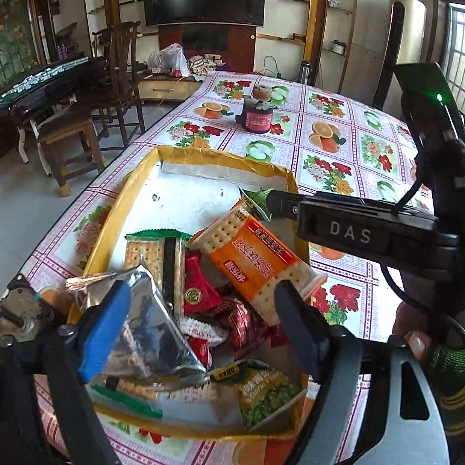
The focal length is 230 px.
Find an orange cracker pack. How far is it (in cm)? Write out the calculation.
Position in the image: (242, 248)
Edge pixels: (233, 284), (279, 240)
Apparent span = sqrt((279 - 233)**2 + (284 - 240)**2) = 64 px
Physical span ~ 5.3 cm
Distance from the camera = focal length * physical span / apparent span = 230 * 5.3 / 64 = 19.0 cm
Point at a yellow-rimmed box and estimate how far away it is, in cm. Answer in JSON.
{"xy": [181, 189], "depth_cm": 29.3}
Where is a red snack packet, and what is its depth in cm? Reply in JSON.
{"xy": [200, 347], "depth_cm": 15.4}
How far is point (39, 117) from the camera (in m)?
1.316
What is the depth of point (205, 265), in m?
0.215
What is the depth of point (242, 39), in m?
1.719
